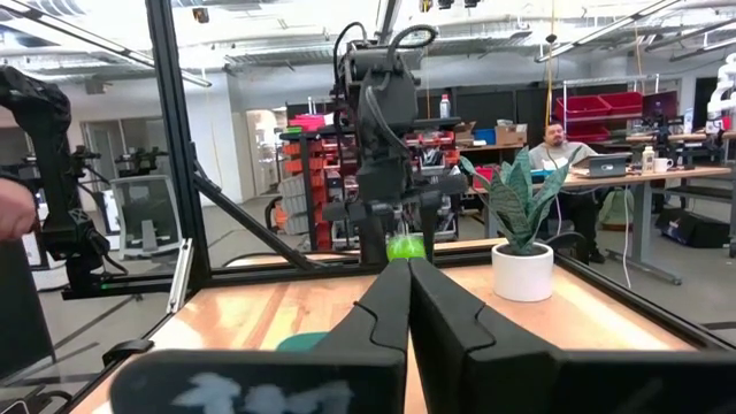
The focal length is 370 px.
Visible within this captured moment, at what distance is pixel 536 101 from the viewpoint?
4144mm

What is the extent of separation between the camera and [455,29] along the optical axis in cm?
449.5

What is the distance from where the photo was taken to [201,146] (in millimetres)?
4800

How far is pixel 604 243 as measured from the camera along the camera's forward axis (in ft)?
10.728

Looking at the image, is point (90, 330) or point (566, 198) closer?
point (90, 330)

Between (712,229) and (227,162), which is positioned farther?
(227,162)

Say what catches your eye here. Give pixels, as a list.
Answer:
- person [558, 145]

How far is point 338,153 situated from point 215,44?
3262mm

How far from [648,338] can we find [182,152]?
0.787 meters

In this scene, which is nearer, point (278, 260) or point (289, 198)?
point (278, 260)

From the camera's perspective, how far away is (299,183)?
271.2 cm

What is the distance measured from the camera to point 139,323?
98.76 inches

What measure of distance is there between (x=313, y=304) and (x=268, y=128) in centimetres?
461.9

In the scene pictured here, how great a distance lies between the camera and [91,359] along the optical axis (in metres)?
2.092

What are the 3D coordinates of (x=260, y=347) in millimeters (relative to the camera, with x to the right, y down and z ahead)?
(-150, 193, 515)

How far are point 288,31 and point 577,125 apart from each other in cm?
337.1

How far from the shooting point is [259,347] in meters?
0.516

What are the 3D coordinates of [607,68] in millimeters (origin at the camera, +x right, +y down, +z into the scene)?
(3003, -1755, 4666)
